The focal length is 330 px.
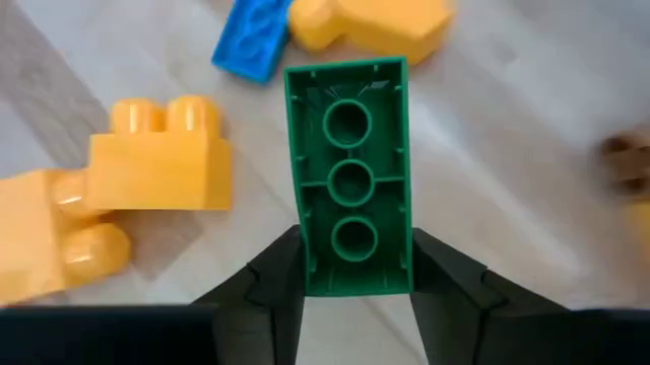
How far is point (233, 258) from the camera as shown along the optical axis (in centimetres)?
18.4

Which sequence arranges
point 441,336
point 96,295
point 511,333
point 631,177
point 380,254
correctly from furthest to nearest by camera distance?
1. point 96,295
2. point 631,177
3. point 380,254
4. point 441,336
5. point 511,333

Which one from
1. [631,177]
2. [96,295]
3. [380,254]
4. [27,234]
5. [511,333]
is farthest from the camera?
[96,295]

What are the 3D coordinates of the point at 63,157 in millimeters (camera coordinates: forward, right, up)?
(203, -163, 16)

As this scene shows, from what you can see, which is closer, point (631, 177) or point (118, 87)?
point (631, 177)

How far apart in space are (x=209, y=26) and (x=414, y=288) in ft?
0.607

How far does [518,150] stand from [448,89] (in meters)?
0.047

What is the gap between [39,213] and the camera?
16.8cm

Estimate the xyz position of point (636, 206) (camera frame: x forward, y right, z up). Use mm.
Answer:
(149, 141, -10)

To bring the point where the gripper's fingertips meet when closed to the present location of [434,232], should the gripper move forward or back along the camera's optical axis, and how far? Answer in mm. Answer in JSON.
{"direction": "forward", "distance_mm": 60}

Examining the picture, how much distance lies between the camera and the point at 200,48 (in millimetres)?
194

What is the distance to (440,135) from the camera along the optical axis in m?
0.171

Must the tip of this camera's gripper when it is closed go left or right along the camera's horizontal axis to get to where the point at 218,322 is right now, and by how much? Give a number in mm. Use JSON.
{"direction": "left", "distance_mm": 23}

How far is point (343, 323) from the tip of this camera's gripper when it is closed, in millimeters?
84

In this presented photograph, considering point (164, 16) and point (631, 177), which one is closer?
point (631, 177)

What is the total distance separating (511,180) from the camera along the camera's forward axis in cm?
16.5

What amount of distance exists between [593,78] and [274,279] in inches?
7.32

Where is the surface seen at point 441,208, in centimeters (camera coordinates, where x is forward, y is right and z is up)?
(16.9, 5.9, -1.3)

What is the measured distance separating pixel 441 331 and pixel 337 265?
3.5 cm

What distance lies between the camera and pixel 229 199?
182 millimetres

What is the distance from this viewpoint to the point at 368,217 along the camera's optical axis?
97 mm

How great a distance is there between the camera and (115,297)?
192 mm

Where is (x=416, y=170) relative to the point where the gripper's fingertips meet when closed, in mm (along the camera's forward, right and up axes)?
(63, 37, 25)

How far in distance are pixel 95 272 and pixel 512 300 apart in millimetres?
192

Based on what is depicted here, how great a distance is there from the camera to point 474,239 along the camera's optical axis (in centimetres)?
16.6

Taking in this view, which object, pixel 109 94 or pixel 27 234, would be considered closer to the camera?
pixel 27 234

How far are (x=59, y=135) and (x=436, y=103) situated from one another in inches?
8.94
